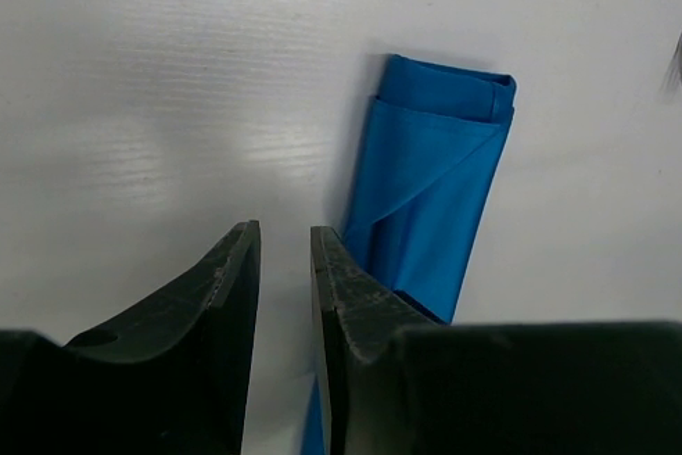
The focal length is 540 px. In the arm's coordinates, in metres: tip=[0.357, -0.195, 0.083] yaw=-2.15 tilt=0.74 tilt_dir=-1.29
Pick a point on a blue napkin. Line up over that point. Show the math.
Blue napkin: pixel (437, 128)
Going straight down, the gripper lands at: (192, 160)
Gap right in the picture ≈ 0.106 m
Gap up in the picture ≈ 0.002 m
Picture right, in the arm's axes = (cos(yaw), sin(yaw)) = (cos(-2.15), sin(-2.15)) = (-0.547, -0.837)
Picture up, in the arm's axes = (-sin(yaw), cos(yaw)) = (0.837, -0.547)
Move = gap right * picture right + gap up * picture up = 0.106 * (-0.547, -0.837) + 0.002 * (0.837, -0.547) = (-0.056, -0.090) m
New position = tip + move = (0.357, -0.195) + (-0.056, -0.090) = (0.301, -0.285) m
Length of the move = sqrt((-0.056)^2 + (-0.090)^2) = 0.106 m
Lined up before moving (within 0.02 m)? 0.106 >= 0.02, so no
